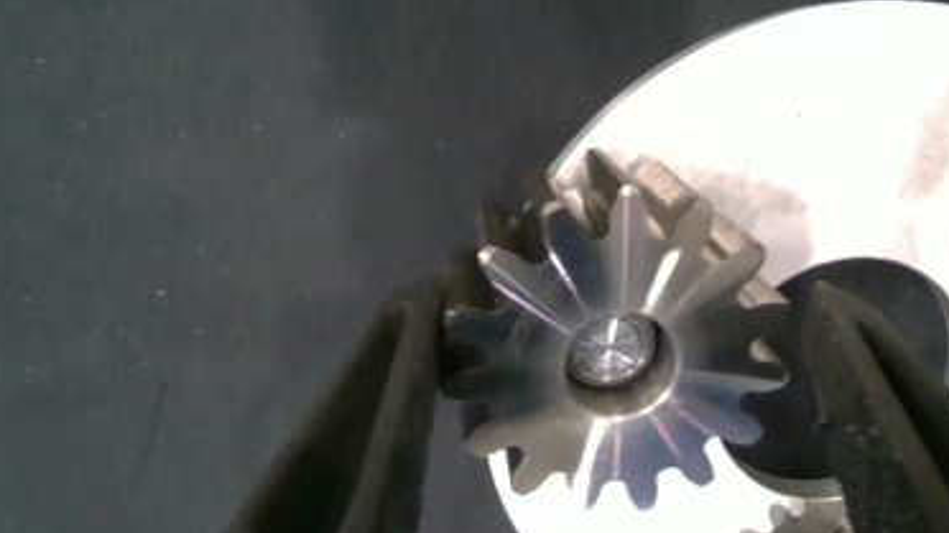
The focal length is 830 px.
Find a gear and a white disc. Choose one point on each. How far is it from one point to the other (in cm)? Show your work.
Gear: at (621, 368), depth: about 12.1 cm
White disc: at (843, 118), depth: about 14.0 cm
Offset in the image plane: about 5.7 cm
Depth offset = 14.0 - 12.1 = 1.9 cm
Total distance = sqrt(offset in the image plane^2 + depth offset^2) = sqrt(5.7^2 + 1.9^2) = 6.0 cm
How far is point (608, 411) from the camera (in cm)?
11.9
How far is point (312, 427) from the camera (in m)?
0.091
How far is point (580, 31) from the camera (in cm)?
14.0
